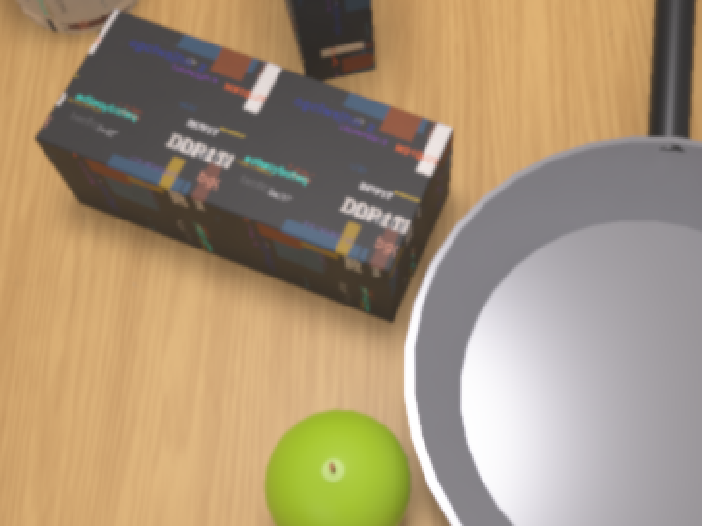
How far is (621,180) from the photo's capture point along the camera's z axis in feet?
1.633

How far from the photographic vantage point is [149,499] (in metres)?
0.478

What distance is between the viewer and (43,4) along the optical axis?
55.2 centimetres

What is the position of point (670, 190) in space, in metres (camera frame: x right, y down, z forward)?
(0.162, -0.037, 0.499)

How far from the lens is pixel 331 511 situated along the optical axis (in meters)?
0.416

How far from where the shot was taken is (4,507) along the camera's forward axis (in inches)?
18.95

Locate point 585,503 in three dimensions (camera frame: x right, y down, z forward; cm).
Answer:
(10.8, 11.2, 46.1)

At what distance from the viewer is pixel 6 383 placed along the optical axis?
1.653ft

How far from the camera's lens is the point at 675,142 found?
0.483 metres

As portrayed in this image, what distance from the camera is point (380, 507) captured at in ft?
1.378

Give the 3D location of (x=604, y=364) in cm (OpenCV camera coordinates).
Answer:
(12.4, 5.0, 48.5)

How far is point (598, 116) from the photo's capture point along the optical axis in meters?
0.542
